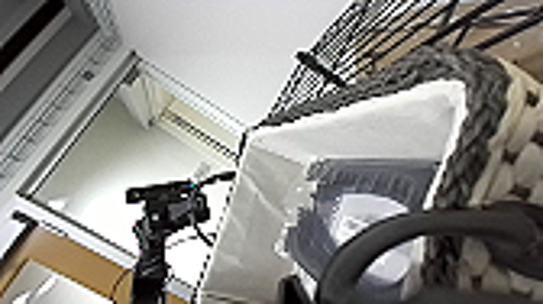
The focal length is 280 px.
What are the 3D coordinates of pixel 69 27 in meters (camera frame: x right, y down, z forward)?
(-0.968, -0.632, 1.397)

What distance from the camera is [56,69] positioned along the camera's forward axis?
1345 mm

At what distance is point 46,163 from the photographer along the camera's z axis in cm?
130.1

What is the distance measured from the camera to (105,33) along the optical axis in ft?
4.566

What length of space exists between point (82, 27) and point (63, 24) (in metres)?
0.085

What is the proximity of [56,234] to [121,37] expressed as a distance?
0.985 meters

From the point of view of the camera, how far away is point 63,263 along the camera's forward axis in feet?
4.125

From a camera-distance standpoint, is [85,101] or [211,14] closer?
[211,14]

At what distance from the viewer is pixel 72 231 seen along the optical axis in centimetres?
132.0

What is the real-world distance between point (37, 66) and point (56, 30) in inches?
8.14

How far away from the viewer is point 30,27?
52.96 inches

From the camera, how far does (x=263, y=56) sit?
962 mm

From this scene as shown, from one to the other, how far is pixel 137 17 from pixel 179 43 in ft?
0.640

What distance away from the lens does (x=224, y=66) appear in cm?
114.7

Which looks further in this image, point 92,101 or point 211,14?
point 92,101

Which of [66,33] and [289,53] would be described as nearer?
[289,53]

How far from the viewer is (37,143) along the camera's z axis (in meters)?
1.287

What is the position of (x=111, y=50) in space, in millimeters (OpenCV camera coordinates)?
(-787, -538, 1451)

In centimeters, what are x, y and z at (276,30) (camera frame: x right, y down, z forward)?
(3.6, -36.0, 82.2)

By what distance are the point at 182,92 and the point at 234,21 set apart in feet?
2.680

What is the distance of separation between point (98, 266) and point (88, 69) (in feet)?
3.136
